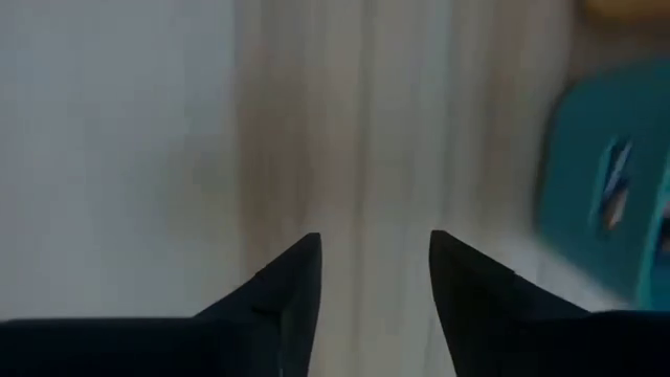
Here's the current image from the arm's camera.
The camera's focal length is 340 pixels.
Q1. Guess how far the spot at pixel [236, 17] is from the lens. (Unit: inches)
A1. 5.0 in

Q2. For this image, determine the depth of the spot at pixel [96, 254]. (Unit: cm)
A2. 13.6 cm

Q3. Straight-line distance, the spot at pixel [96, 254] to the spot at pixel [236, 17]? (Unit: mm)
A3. 108 mm

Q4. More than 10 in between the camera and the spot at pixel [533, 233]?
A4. no

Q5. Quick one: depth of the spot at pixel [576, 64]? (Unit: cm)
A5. 15.2 cm

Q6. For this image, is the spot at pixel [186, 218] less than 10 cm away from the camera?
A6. no

